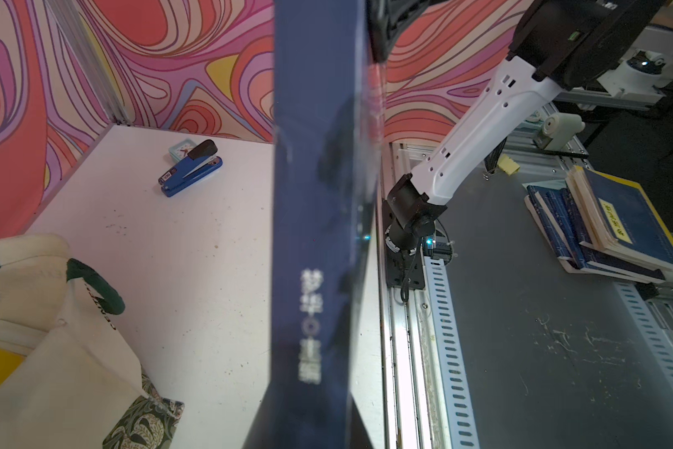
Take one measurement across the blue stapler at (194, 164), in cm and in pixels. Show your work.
Actual size ≈ 14.3 cm
Edge pixels: (160, 186), (217, 150)
Size in pixels = sqrt((217 - 160)^2 + (186 - 150)^2) = 67 px
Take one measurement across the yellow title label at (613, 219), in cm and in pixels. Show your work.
Actual size ≈ 8.1 cm
Edge pixels: (603, 200), (625, 241)
Size in pixels = sqrt((625 - 603)^2 + (241 - 200)^2) = 47 px
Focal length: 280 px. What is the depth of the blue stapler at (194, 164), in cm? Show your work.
Distance = focal length * actual size / size in pixels = 280 * 14.3 / 67 = 59.8 cm
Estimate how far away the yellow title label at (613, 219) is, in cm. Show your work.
Distance = focal length * actual size / size in pixels = 280 * 8.1 / 47 = 48.3 cm
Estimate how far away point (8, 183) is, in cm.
54.8
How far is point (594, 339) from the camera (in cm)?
48.0
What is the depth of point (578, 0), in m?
0.28
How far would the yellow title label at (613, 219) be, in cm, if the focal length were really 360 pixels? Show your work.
Distance = focal length * actual size / size in pixels = 360 * 8.1 / 47 = 62.0 cm
